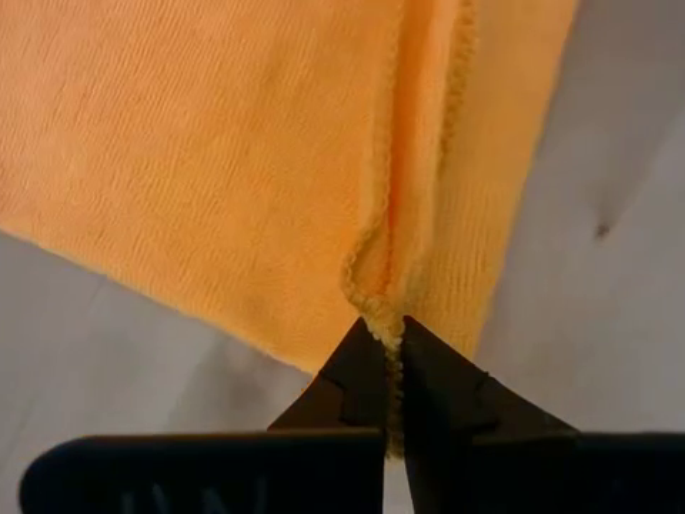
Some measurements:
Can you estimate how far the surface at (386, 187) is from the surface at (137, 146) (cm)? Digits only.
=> 9.0
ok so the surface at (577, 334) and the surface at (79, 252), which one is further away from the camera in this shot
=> surface at (79, 252)
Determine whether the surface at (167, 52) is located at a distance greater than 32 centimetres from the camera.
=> No
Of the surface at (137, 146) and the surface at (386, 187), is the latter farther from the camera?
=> No
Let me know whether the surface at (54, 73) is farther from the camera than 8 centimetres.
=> Yes
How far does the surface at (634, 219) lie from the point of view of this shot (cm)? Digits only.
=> 13.6
